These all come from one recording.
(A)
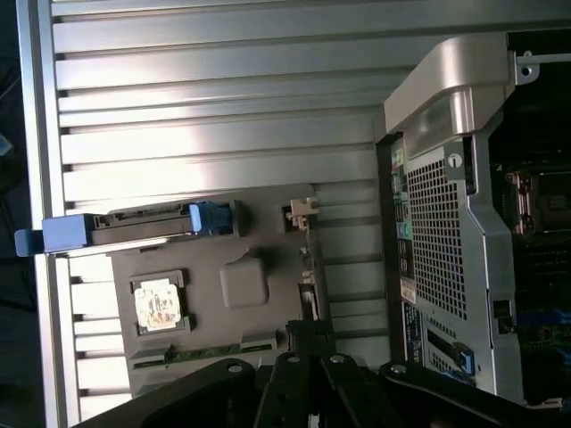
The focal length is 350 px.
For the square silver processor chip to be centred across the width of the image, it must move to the right.
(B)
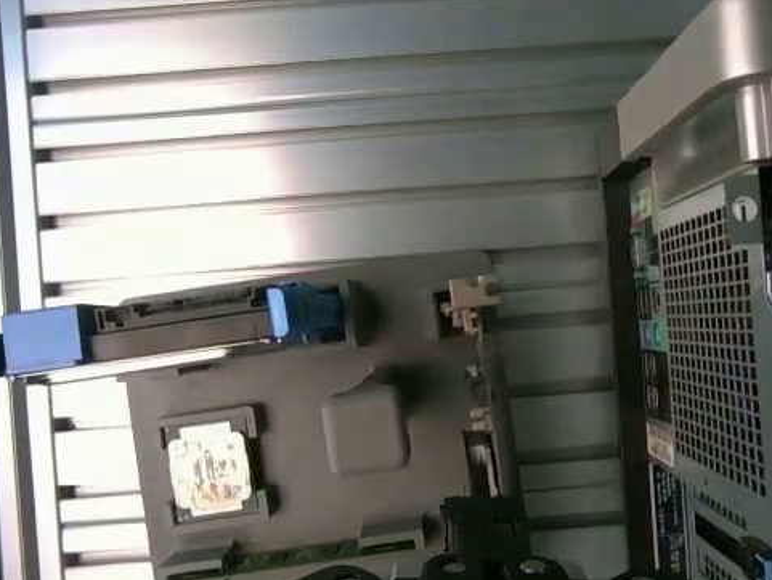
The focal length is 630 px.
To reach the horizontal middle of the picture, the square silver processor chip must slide right.
